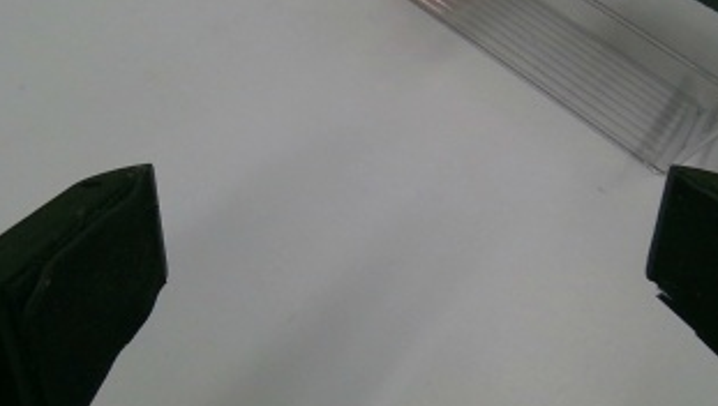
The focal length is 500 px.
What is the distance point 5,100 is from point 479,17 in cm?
30.6

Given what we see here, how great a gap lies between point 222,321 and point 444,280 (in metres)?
0.107

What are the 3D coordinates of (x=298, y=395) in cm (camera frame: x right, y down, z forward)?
(-2.5, 8.0, 21.1)

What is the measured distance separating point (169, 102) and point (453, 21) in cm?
20.8

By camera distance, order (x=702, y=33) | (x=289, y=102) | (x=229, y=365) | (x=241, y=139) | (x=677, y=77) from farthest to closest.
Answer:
(x=702, y=33), (x=677, y=77), (x=289, y=102), (x=241, y=139), (x=229, y=365)

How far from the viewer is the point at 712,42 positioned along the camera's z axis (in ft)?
1.350

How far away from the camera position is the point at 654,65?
377 mm

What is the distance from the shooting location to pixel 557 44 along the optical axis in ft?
1.211

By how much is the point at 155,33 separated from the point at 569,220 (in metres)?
0.270

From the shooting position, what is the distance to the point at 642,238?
29.0cm

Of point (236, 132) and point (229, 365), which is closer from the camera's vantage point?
point (229, 365)

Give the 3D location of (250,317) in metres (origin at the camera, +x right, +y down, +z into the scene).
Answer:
(-0.048, 0.050, 0.224)

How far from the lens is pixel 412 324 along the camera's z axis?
23.6 centimetres

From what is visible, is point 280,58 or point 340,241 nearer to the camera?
point 340,241

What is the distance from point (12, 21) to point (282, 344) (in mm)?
242

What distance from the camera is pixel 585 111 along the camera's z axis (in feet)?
1.103

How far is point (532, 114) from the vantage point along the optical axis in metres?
0.328

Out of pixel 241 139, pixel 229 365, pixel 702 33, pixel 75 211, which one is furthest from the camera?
pixel 702 33

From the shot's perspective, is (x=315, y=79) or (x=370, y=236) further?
(x=315, y=79)

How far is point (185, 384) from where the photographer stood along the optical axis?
8.07 inches

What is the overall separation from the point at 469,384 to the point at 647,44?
32.2 centimetres

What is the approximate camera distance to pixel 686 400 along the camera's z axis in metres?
0.243

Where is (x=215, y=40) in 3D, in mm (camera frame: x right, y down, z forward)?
(-88, -101, 307)
